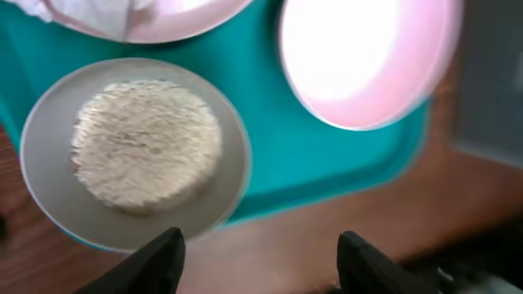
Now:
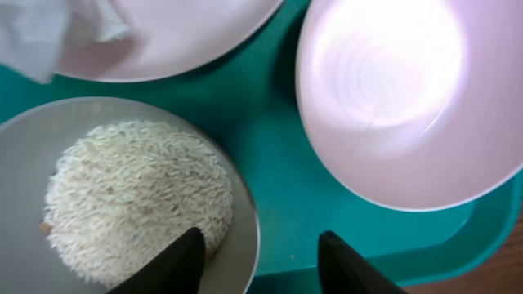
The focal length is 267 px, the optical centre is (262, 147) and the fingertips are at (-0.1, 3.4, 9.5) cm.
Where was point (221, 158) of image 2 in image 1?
[214, 107]
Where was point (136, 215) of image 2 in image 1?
[148, 154]
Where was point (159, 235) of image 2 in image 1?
[167, 169]
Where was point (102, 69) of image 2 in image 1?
[124, 32]
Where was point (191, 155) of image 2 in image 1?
[189, 107]
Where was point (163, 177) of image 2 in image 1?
[167, 125]
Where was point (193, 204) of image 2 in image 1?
[191, 145]
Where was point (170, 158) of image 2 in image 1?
[172, 110]
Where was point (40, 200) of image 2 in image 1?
[66, 143]
